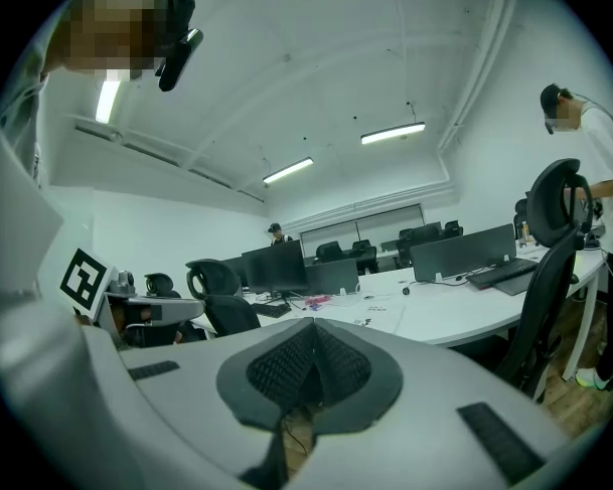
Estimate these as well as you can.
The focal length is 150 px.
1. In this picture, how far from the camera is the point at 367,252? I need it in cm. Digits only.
262.8
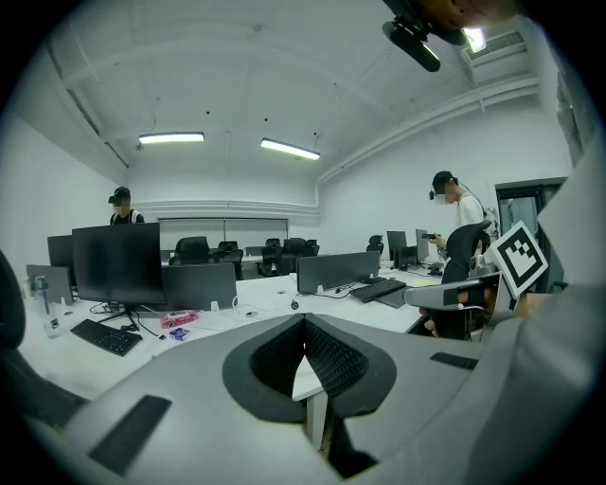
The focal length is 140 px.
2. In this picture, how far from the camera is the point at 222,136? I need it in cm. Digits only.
235.6
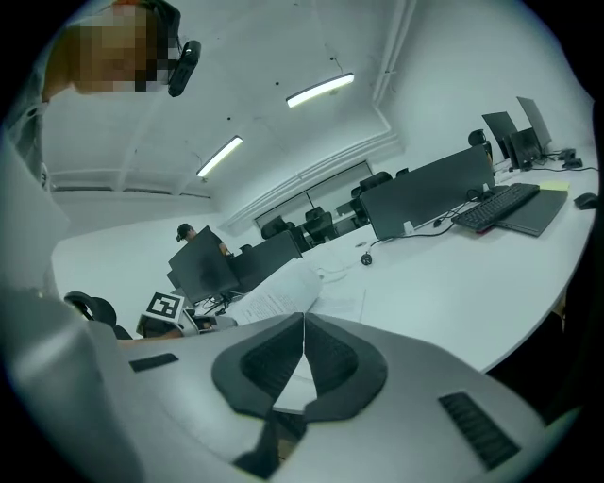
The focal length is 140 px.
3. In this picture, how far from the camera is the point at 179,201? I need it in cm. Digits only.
291.5
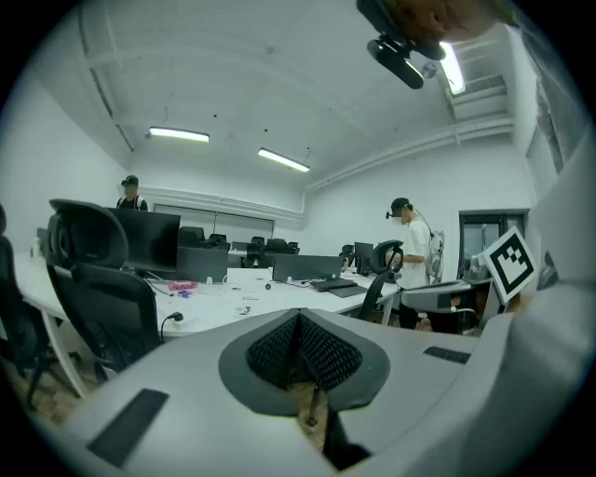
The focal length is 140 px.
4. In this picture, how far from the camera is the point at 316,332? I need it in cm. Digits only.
8.1
